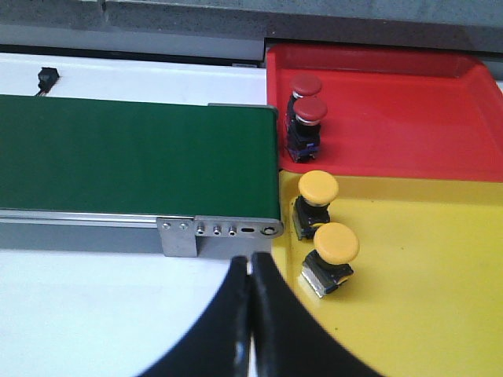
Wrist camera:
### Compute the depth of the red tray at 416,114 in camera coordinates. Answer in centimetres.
54 cm.

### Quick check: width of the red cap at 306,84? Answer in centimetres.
4 cm.

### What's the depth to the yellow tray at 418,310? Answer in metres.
0.36 m.

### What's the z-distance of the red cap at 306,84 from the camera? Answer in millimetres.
448 mm.

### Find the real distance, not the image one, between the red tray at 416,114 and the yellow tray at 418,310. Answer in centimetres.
28 cm.

